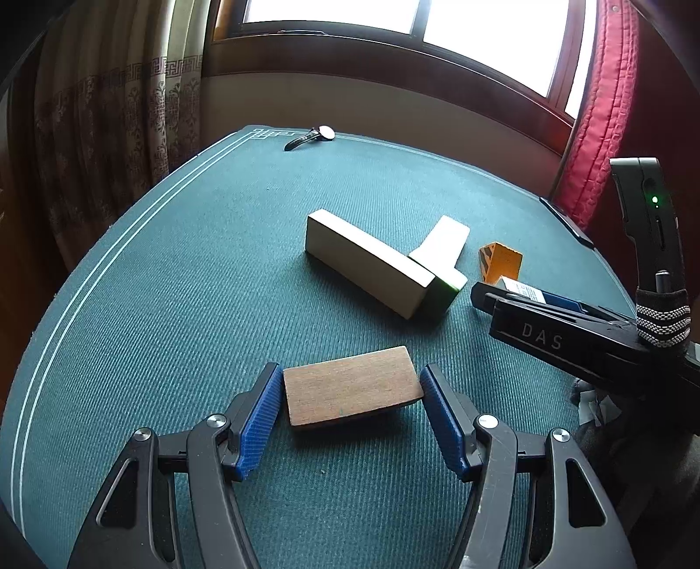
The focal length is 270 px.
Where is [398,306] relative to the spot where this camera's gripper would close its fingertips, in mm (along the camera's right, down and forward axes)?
(30, -29, 32)

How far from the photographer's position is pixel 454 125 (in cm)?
55.3

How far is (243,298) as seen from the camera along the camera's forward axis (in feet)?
0.505

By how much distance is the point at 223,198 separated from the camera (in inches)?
9.02

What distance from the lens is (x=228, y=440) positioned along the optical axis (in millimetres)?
68

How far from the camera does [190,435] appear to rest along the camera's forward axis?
64 millimetres

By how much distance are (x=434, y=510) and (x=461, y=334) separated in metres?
0.109

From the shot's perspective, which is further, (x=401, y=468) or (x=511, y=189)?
(x=511, y=189)

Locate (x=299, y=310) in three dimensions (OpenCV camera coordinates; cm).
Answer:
(-3.0, 0.8, 15.6)

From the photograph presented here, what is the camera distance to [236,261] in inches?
6.86

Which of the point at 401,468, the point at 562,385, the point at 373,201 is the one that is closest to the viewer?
the point at 401,468

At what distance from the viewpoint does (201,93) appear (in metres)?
0.496

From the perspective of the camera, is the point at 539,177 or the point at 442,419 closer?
the point at 442,419

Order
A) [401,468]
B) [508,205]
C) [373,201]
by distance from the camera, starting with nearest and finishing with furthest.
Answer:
[401,468], [373,201], [508,205]

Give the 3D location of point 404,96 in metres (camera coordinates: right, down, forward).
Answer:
(0.132, -0.491, 0.518)

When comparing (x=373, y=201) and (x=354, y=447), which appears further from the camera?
(x=373, y=201)

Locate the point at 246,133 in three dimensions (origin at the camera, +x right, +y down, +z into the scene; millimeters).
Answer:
(-191, -298, 400)

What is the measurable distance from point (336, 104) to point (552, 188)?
0.625 metres

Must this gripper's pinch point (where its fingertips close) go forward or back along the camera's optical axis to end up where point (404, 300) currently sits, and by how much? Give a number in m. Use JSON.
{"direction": "forward", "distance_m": 0.026}

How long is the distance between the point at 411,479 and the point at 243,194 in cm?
26.7

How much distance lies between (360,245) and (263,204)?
12.6 cm

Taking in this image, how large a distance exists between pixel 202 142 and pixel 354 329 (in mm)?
773

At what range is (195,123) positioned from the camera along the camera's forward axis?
0.537 meters

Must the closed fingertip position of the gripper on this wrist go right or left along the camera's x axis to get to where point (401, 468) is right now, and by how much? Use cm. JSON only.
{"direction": "right", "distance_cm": 2.4}

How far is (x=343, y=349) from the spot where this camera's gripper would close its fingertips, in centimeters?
1.5

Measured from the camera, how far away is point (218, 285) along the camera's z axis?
6.20 inches
